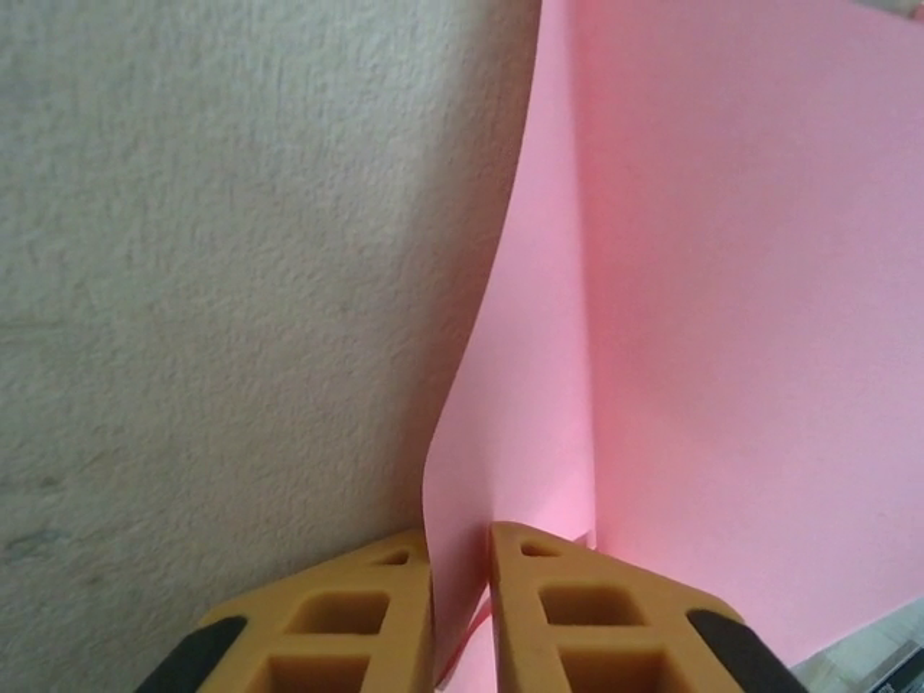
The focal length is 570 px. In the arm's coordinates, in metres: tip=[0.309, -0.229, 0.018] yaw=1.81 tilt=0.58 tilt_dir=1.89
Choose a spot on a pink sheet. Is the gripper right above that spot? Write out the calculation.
Pink sheet: at (739, 140)
Spot straight below the gripper: (461, 548)
Gap right in the image ≈ 0.047 m
Gap up in the image ≈ 0.064 m
Image right, in the arm's axes = (cos(yaw), sin(yaw)) = (cos(1.81), sin(1.81)) = (-0.237, 0.972)
Image up, in the arm's axes = (-sin(yaw), cos(yaw)) = (-0.972, -0.237)
Move = gap right × image right + gap up × image up = 0.047 × (-0.237, 0.972) + 0.064 × (-0.972, -0.237) = (-0.073, 0.031) m
New position = tip + move = (0.309, -0.229) + (-0.073, 0.031) = (0.236, -0.198) m
Distance to move = √((-0.073)² + 0.031²) = 0.079 m
Lined up (within 0.02 m)? 0.079 ≥ 0.02, so no
